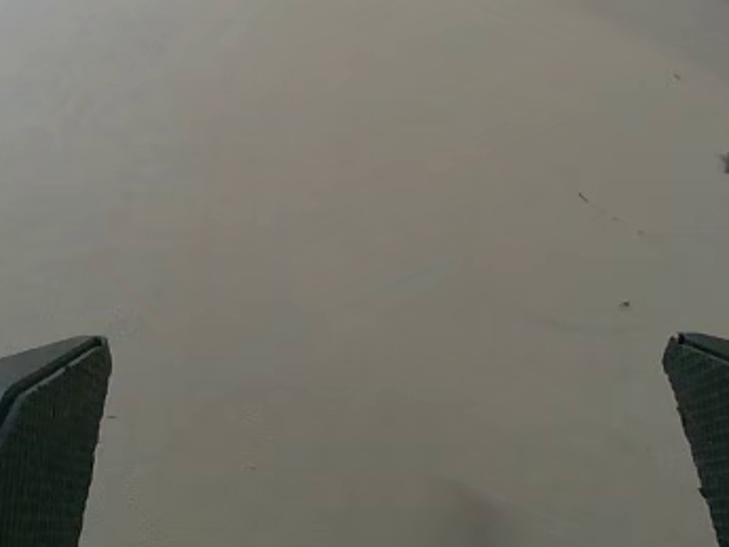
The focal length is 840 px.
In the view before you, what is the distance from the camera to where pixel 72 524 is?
8.3 centimetres

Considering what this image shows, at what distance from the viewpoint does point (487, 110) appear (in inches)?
7.04

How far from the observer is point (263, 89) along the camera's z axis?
17.2 centimetres

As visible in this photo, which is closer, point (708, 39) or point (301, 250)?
point (301, 250)

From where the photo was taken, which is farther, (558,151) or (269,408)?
(558,151)

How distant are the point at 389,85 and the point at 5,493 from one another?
130 millimetres

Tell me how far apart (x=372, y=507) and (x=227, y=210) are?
61 mm

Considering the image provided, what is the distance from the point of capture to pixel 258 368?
0.425 feet

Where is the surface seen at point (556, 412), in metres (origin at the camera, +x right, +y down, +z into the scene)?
(0.030, 0.022, 0.133)

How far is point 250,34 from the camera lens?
0.597 feet

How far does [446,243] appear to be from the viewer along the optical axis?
153mm

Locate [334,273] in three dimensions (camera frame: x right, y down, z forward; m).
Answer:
(-0.005, 0.000, 0.145)

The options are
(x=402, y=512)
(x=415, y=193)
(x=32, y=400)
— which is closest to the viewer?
(x=32, y=400)

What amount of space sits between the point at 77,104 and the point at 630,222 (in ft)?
0.361

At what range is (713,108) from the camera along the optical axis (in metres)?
0.193

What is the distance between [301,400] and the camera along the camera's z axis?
0.418ft

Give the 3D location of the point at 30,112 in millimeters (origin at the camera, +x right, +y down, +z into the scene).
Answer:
(-64, -31, 157)

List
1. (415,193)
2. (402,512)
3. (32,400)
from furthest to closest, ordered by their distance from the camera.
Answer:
(415,193) > (402,512) > (32,400)

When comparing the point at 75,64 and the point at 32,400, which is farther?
the point at 75,64

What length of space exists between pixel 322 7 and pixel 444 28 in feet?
0.093

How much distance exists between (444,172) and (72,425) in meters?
0.099

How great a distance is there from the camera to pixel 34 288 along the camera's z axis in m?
0.132

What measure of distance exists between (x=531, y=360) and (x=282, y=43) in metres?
0.089
